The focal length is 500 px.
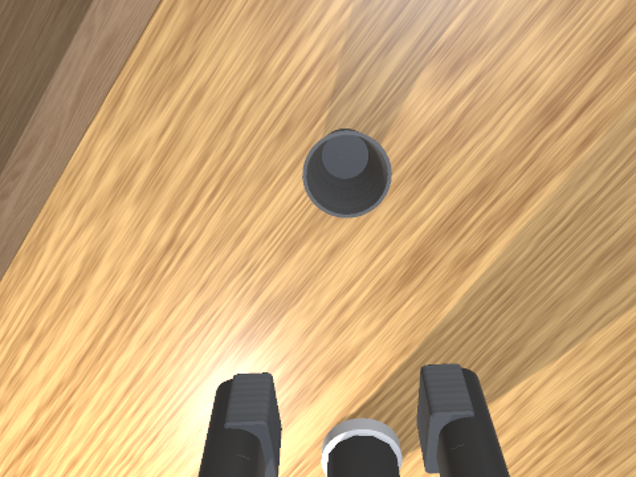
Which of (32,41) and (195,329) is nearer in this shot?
(195,329)

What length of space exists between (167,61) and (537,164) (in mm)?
335

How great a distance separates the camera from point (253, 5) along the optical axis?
407 millimetres

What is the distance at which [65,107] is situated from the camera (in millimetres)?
1135

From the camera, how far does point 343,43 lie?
0.41 m

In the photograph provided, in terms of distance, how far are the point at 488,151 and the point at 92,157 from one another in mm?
355

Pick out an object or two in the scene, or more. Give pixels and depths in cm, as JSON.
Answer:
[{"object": "cup", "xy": [346, 174], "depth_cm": 45.1}]

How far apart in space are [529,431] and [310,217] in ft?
1.15

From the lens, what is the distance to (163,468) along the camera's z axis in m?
0.59

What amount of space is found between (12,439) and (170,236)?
1.057 feet

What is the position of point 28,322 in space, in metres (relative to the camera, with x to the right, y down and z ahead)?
(-0.295, 0.086, 0.523)

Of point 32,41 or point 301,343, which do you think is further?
point 32,41

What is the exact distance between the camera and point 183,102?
437mm

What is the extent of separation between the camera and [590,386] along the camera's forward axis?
532 millimetres

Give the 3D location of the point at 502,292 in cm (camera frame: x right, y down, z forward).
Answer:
(18.5, 5.4, 49.4)

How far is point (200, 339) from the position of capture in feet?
1.72

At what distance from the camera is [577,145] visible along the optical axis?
43.8cm
